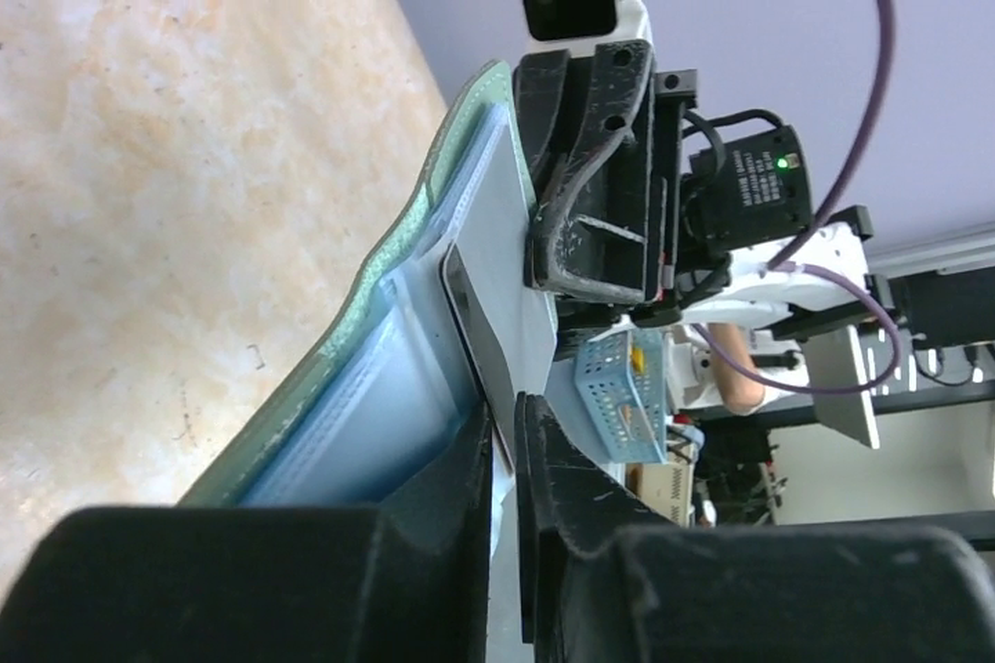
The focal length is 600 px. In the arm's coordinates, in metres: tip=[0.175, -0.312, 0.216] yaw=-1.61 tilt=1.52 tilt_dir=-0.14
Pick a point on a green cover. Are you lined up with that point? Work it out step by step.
Green cover: pixel (216, 491)
Going straight down, the gripper lands at: (36, 514)
Error right in the image ~ -0.070 m, ignoring height (the point only appears right of the landing spot because of the viewpoint)
Error up in the image ~ -0.042 m, ignoring height (the point only appears above the landing spot because of the viewpoint)
Image right, in the arm's axes = (cos(yaw), sin(yaw)) = (cos(-1.61), sin(-1.61)) = (-0.039, -0.999)
Image up, in the arm's axes = (-sin(yaw), cos(yaw)) = (0.999, -0.039)
Move = error right * image right + error up * image up = -0.070 * (-0.039, -0.999) + (-0.042) * (0.999, -0.039) = (-0.039, 0.072) m
Goal = tip + move = (0.175, -0.312) + (-0.039, 0.072) = (0.136, -0.240) m
Length of the move = sqrt((-0.039)**2 + 0.072**2) = 0.082 m
Lined up (within 0.02 m)? 0.082 >= 0.02, so no
